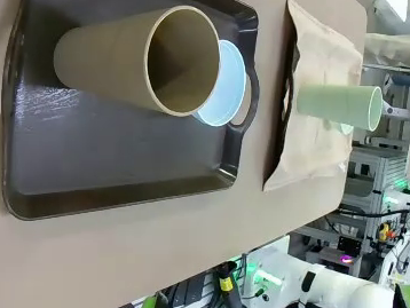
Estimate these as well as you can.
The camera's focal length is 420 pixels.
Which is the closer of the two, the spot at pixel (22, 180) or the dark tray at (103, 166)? spot at pixel (22, 180)
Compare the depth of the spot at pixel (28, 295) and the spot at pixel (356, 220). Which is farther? spot at pixel (356, 220)
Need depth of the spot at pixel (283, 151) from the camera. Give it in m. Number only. 0.775
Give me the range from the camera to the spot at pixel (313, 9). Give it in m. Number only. 0.823
